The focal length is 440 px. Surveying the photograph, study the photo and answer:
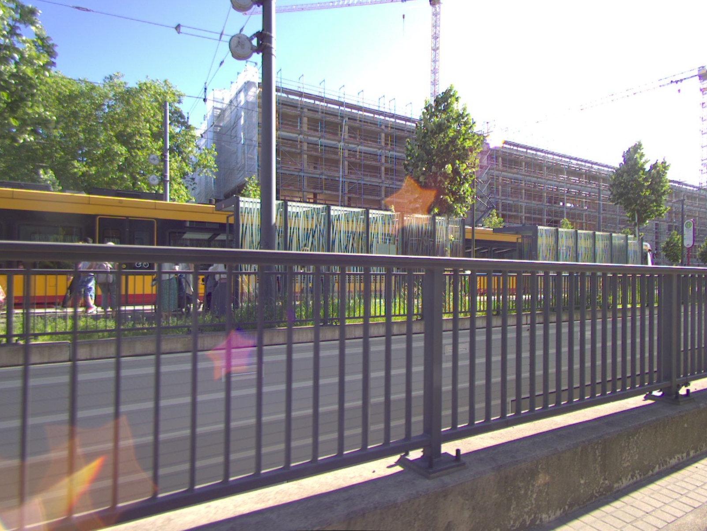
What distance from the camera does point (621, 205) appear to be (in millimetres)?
17226

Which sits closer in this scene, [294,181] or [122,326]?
[122,326]

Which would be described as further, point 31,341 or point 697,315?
point 31,341

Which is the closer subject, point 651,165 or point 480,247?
point 651,165

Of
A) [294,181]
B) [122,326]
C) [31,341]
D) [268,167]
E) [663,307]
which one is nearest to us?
[663,307]

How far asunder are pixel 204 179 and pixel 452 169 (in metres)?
47.5

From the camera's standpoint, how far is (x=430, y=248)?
13.1 m

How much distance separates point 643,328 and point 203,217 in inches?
483

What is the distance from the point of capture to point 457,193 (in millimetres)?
11879

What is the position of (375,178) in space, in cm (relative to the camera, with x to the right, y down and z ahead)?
(263, -1005, 5295)

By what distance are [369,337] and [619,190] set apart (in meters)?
13.5

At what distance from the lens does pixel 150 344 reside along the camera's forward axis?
21.7 ft

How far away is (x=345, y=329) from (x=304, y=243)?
10.1 ft

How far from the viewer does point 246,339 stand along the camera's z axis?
24.4 ft

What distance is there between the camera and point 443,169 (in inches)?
421

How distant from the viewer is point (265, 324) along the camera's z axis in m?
8.30

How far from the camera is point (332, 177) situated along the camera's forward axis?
5178 centimetres

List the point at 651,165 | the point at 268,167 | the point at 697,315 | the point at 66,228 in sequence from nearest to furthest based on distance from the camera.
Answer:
the point at 697,315, the point at 268,167, the point at 66,228, the point at 651,165

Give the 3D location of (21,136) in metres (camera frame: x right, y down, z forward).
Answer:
(-5.66, -2.12, 7.28)

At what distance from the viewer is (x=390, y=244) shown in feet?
40.4

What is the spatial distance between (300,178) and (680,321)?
46.4 metres

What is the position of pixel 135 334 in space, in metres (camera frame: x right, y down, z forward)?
(-3.76, 1.14, 7.40)

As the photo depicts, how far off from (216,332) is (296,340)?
4.86 ft
